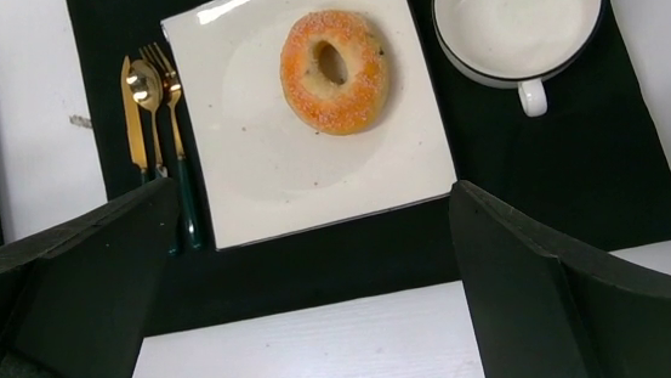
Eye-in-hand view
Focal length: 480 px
- Distance, please: fingertips to the white plate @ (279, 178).
- I estimate 25.7 centimetres.
- Distance, please: fingertips to the sugared doughnut @ (336, 107).
- I estimate 21.0 centimetres.
- Distance, please: fingertips to the cup.
- I estimate 27.2 centimetres.
